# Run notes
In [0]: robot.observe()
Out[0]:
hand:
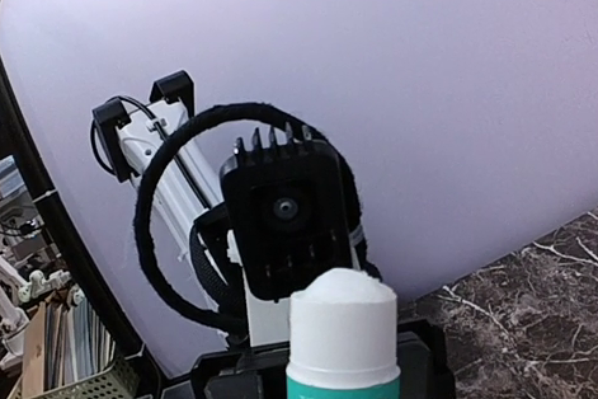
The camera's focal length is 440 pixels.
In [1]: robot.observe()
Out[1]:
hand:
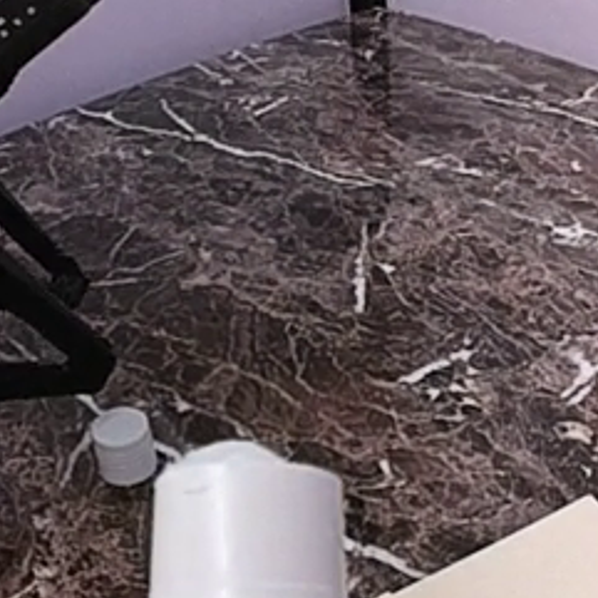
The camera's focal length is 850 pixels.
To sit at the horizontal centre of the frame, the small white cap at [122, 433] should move right.
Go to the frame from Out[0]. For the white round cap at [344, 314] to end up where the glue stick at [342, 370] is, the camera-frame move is 0.0 cm left, 1.0 cm down and 0.1 cm back.
